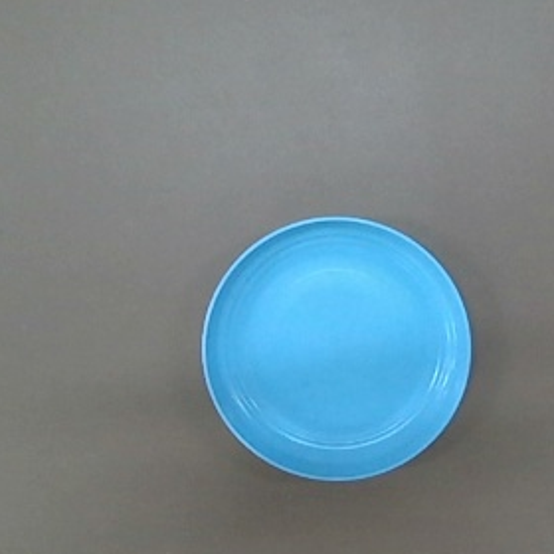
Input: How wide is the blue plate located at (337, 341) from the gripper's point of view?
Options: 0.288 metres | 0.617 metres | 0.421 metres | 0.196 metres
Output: 0.196 metres
